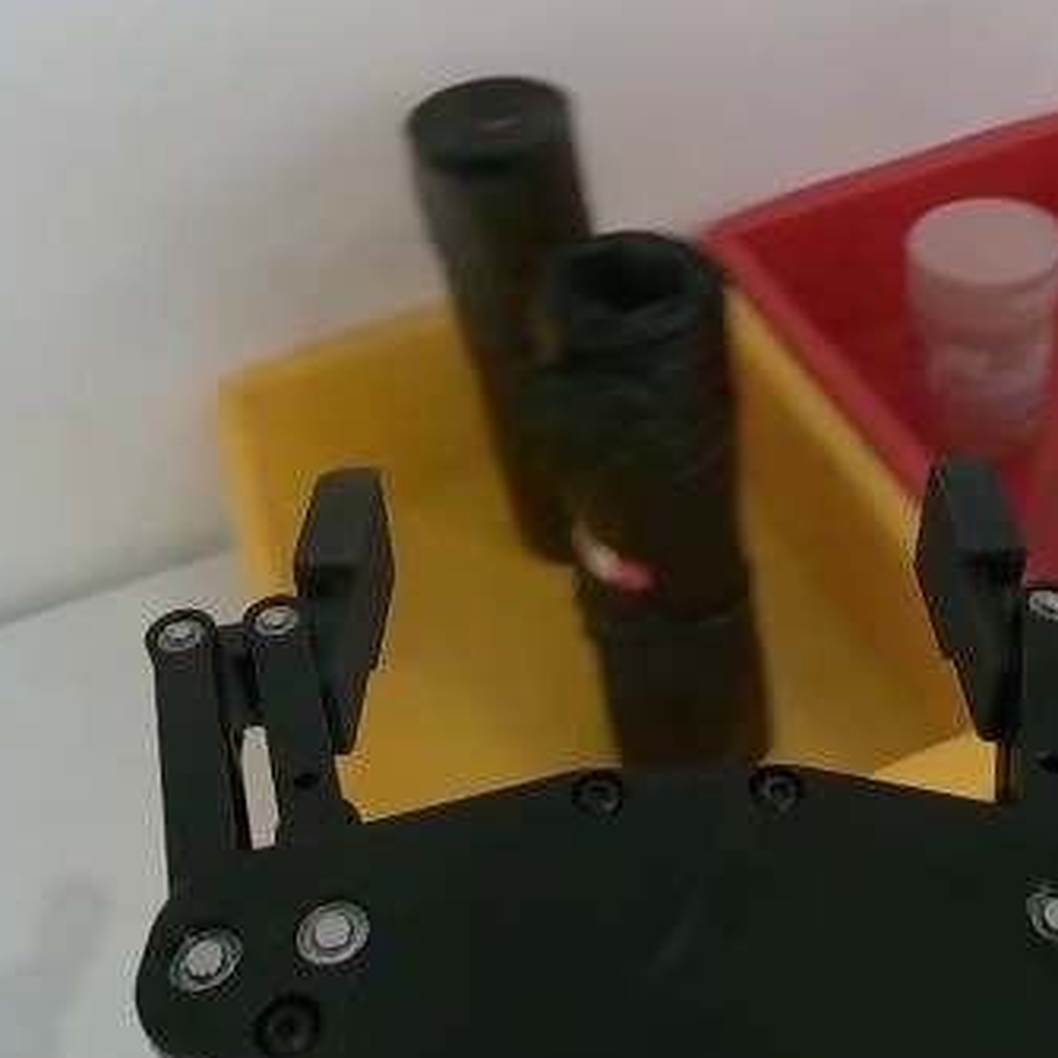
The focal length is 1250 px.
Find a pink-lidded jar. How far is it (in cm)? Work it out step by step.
Position in the image: (983, 254)
Opposite edges: (917, 326), (1053, 326)
Span in pixels = 1053 - 917 = 136 px
True span ≈ 4.5 cm
Depth = focal length × true span / span in pixels = 1250 × 4.5 / 136 = 41.4 cm
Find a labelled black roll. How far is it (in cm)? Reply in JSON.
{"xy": [491, 140], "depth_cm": 34.2}
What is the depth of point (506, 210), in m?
0.338
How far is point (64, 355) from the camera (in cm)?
41.8
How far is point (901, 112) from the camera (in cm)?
48.6
